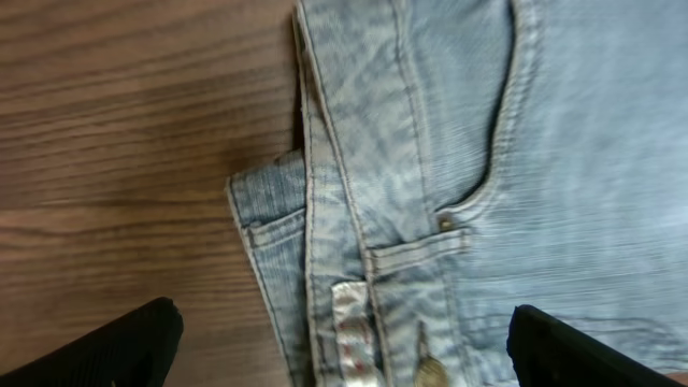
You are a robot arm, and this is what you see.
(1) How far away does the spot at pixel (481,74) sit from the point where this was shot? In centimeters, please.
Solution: 17.9
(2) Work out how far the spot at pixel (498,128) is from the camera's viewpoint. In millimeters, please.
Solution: 185
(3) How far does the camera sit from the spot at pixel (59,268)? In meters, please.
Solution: 0.157
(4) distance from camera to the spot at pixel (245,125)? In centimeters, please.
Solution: 16.2
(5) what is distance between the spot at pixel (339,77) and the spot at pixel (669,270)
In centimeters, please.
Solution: 24.1
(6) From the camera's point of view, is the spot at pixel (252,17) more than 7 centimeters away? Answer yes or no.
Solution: yes
